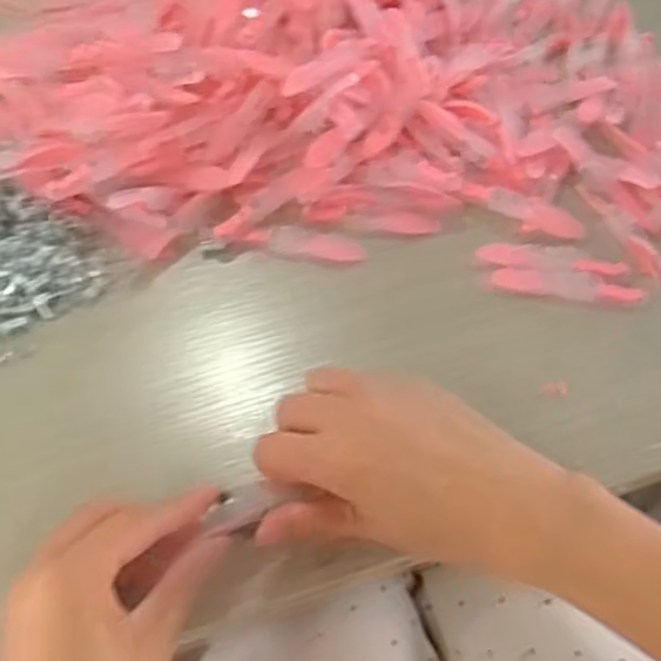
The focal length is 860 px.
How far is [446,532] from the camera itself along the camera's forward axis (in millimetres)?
341

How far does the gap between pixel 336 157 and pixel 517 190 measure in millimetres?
102

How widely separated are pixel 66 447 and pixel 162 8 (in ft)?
0.916

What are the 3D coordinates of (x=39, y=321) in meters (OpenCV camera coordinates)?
(-0.152, -0.005, 0.450)

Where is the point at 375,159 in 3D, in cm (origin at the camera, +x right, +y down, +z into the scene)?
(2.6, -9.9, 49.0)

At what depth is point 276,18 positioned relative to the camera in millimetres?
511

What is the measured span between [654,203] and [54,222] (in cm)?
32.8

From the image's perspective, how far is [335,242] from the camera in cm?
47.3

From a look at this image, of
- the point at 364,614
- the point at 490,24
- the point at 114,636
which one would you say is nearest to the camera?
the point at 114,636

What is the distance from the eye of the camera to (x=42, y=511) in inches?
16.04

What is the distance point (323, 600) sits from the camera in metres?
0.389

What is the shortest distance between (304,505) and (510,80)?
0.306m

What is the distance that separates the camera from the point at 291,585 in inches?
15.20

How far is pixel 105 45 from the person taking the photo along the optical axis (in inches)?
19.88

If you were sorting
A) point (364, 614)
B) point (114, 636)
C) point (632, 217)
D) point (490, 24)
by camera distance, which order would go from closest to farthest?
point (114, 636) < point (364, 614) < point (632, 217) < point (490, 24)

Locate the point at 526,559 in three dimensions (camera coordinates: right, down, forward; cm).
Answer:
(7.6, 8.8, 33.6)

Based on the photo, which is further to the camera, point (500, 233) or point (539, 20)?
point (539, 20)

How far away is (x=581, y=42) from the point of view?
542 mm

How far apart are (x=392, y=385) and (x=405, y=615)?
122 millimetres

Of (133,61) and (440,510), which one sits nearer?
(440,510)

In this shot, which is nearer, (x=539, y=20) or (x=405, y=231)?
(x=405, y=231)

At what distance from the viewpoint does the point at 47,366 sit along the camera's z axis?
1.444 ft

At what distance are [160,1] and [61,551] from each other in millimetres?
355
